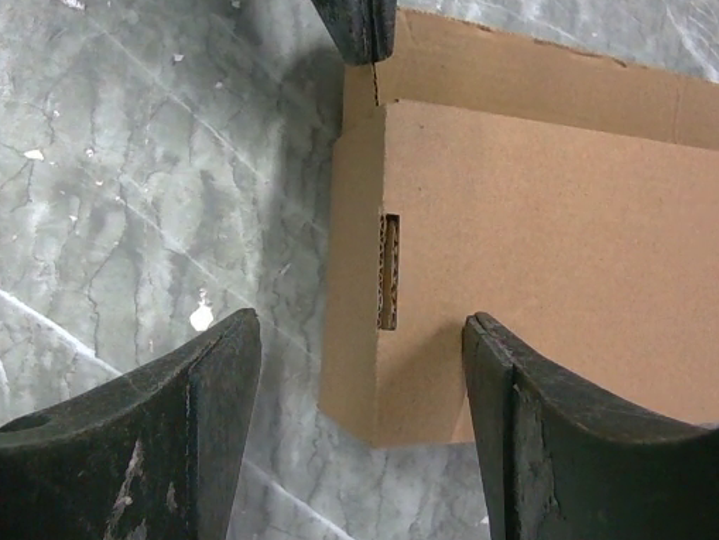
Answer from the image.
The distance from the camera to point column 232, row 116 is 18.3 centimeters.
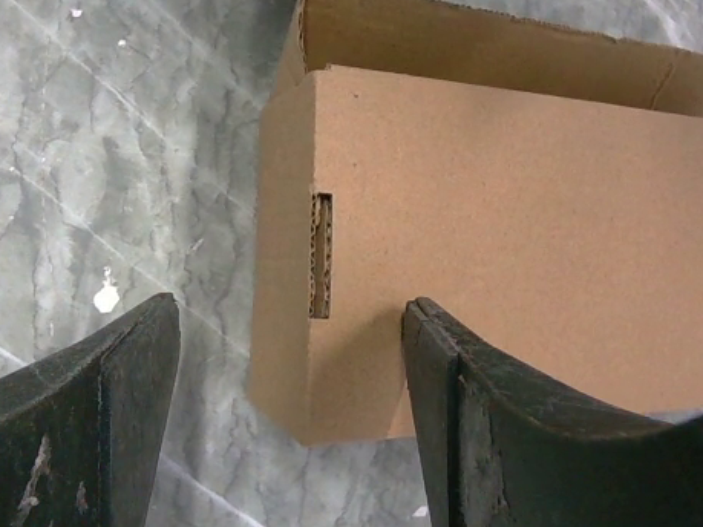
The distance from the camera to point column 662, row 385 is 18.9 centimeters.
